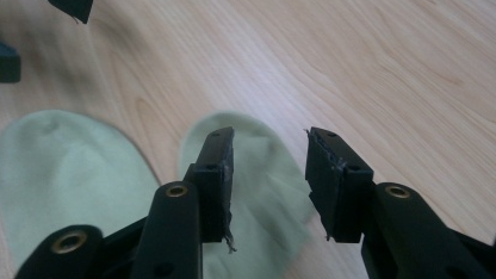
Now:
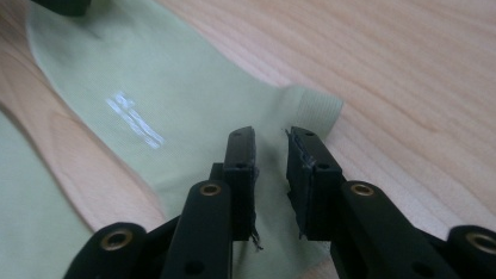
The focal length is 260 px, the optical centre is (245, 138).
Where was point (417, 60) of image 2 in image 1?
[480, 186]
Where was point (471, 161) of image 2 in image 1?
out of view
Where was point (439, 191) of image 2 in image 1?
out of view
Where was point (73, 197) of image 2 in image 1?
hidden
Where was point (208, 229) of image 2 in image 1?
on the gripper
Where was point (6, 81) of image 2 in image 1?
[142, 126]
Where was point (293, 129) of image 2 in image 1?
on the gripper
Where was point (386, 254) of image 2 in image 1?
on the gripper
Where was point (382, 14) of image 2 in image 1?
[454, 137]
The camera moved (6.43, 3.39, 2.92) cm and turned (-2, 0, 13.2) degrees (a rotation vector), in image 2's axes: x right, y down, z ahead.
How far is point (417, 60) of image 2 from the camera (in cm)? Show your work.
Same point in image 1: (480, 186)
Lens distortion: small
Corrected for the turn = (480, 186) rotated by (2, 0, -13.2) degrees = (483, 122)
Shift in x = 483 - 417 = 66 px
Pixels from centre = 483 - 245 = 238 px
Depth = (focal length × move right - pixels from centre × move ahead) / shift = (260 × 6.43 - 238 × 2.92) / 66 = (1671.8 - 694.96) / 66 = 976.84 / 66 = 14.8 cm
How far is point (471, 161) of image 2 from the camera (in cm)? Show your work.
Same point in image 1: out of view, so can't triangulate
Depth ≈ 12.2 cm
